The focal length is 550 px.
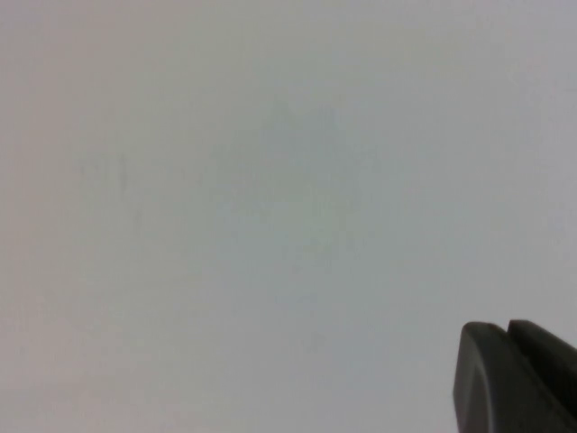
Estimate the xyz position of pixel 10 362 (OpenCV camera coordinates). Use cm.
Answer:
(-21.3, 10.7, 42.1)

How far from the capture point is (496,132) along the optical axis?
0.404 metres

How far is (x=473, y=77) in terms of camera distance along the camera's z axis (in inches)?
15.77

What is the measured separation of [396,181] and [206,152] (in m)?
0.142

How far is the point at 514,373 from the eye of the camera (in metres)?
0.089

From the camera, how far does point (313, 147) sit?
0.404m

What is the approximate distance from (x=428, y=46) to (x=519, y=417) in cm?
36.5

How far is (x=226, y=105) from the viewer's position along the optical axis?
0.403 metres

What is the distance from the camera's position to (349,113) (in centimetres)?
40.2

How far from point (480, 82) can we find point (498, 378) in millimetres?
353

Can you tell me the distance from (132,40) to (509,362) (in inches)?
14.88

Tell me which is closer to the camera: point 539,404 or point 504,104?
point 539,404

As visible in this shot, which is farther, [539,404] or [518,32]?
[518,32]

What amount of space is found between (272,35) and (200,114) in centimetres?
7.7

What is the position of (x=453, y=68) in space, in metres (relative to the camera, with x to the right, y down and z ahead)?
(0.119, -0.112, 0.400)

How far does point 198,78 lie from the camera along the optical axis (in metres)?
0.402

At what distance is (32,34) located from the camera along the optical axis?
1.316 feet

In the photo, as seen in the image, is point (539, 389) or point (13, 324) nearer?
point (539, 389)

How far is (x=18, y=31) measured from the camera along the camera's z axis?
15.77 inches

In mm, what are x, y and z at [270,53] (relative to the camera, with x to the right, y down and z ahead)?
(-14, -123, 401)

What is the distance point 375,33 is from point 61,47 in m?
0.228
